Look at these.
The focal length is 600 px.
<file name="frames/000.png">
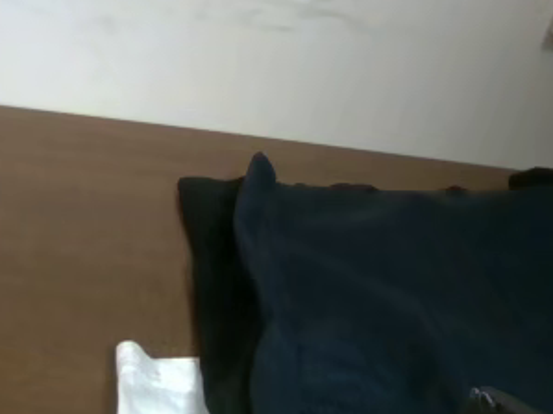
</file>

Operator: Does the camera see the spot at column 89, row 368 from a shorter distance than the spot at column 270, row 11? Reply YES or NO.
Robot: YES
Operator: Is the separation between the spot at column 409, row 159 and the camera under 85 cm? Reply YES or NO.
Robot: YES
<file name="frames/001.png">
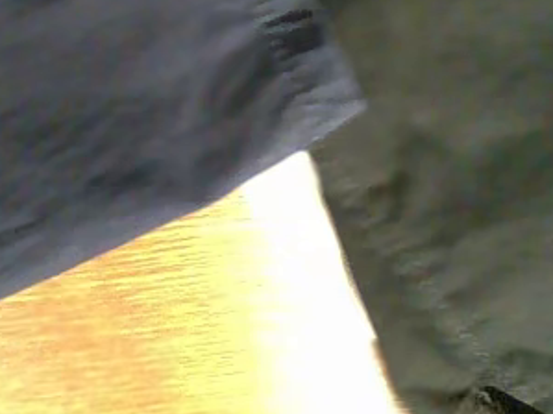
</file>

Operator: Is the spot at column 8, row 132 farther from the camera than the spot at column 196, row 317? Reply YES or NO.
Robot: NO
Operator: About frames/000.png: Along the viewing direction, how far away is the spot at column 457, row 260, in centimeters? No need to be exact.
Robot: 44
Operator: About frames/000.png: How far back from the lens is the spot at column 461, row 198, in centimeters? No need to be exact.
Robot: 52
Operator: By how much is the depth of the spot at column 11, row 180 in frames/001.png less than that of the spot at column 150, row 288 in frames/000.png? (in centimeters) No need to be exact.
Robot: 22
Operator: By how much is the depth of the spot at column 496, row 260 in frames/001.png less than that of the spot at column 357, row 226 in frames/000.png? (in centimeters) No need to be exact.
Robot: 28
